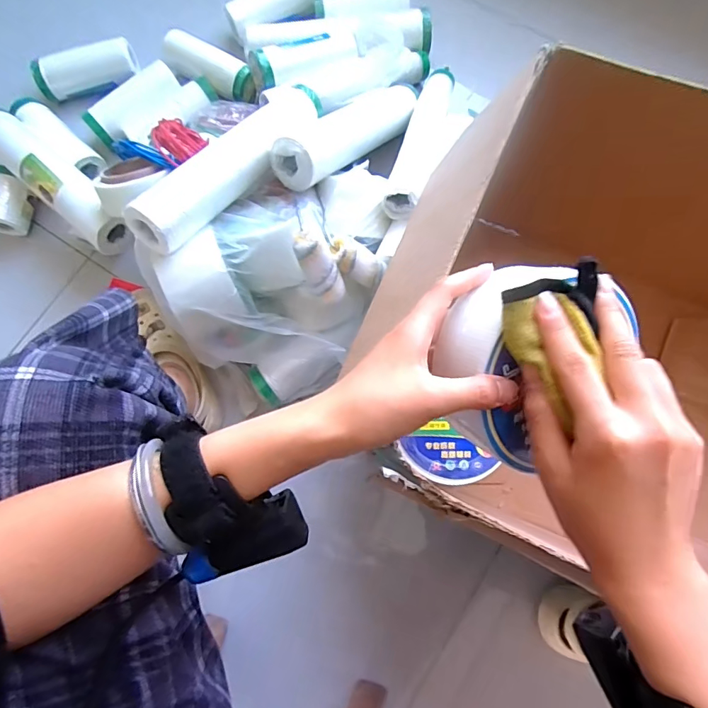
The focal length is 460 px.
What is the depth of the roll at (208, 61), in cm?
81.9
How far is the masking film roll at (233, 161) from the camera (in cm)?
61.3
